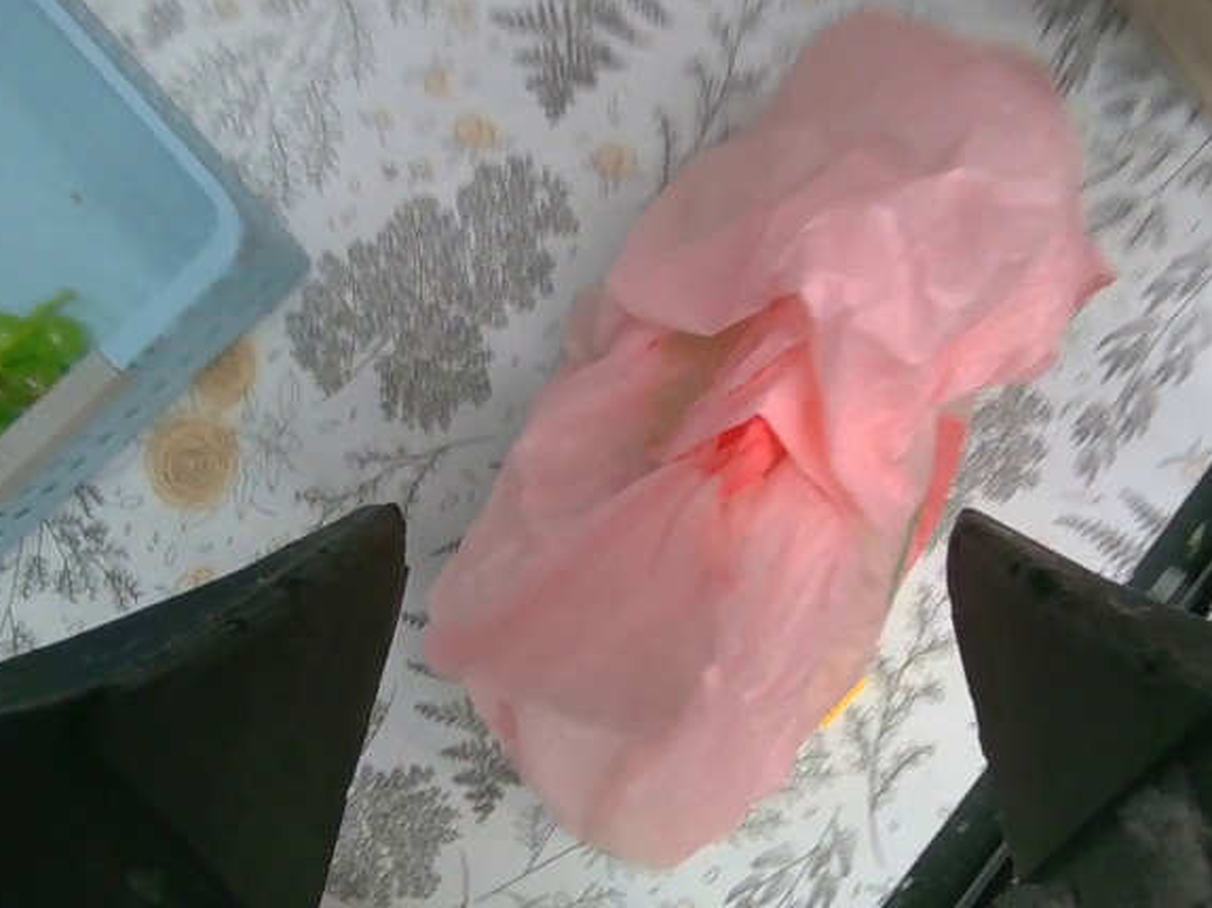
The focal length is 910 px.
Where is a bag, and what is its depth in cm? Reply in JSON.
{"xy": [733, 592], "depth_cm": 23.1}
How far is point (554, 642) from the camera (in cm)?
25.2
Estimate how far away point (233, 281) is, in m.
0.32
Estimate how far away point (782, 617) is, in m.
0.23
